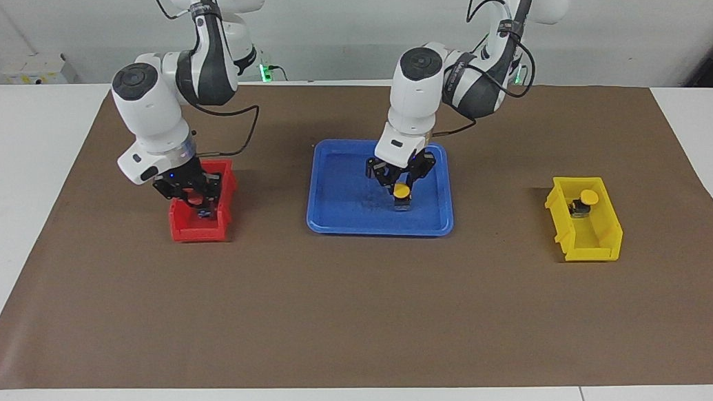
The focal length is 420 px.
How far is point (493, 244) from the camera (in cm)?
96.1
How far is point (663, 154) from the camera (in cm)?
111.6
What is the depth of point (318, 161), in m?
1.059
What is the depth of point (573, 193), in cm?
98.8
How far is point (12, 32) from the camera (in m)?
1.738
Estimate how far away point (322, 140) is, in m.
1.112
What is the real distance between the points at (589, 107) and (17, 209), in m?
1.493
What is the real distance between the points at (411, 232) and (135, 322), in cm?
59.5
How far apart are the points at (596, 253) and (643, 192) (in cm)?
26.1
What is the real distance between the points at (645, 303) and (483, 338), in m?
0.358
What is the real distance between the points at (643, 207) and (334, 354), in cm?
80.3
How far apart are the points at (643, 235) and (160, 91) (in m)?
1.049
